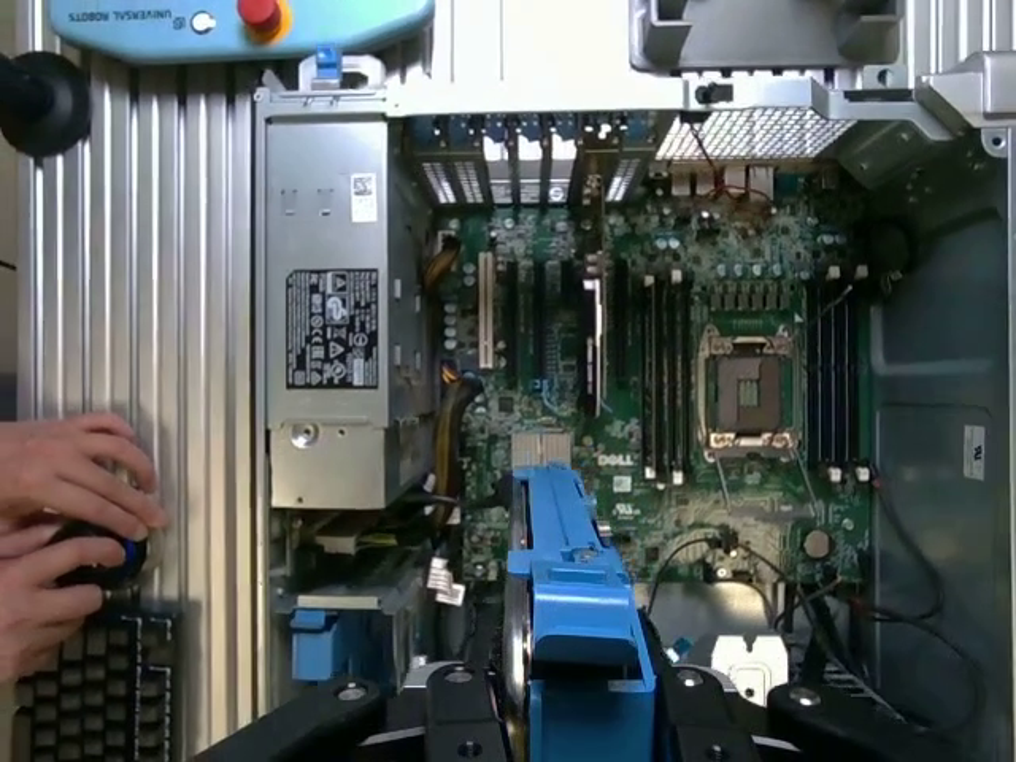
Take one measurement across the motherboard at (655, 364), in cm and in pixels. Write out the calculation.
Real size ~ 28.8 cm
Endpoints: (653, 194), (658, 572)
Apparent size = sqrt((658 - 653)**2 + (572 - 194)**2) = 378 px
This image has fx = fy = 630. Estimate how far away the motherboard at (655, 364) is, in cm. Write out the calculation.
Depth = focal length * real size / apparent size = 630 * 28.8 / 378 = 48.0 cm
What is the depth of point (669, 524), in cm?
47.5
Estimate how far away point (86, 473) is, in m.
0.455
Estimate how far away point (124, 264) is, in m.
0.513
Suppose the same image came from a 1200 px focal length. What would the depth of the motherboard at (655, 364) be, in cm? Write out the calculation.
Depth = focal length * real size / apparent size = 1200 * 28.8 / 378 = 91.4 cm
